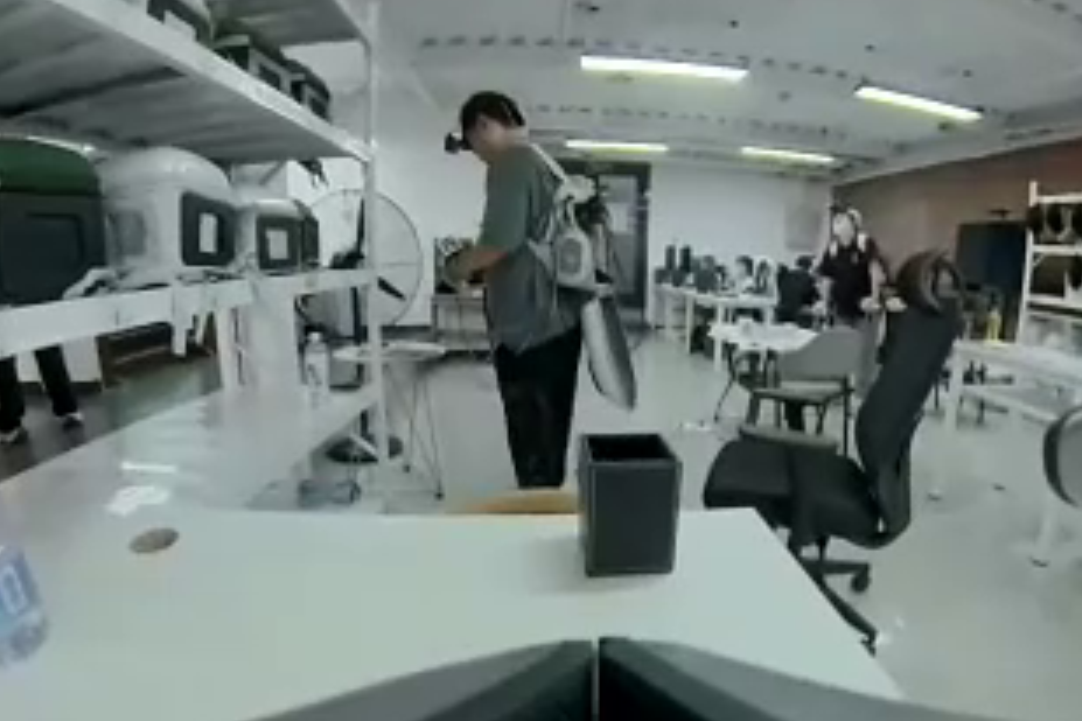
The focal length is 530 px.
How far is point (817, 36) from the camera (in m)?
3.149
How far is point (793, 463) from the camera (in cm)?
120.7
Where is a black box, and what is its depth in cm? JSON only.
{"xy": [628, 477], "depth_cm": 46.3}
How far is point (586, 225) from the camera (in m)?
1.770
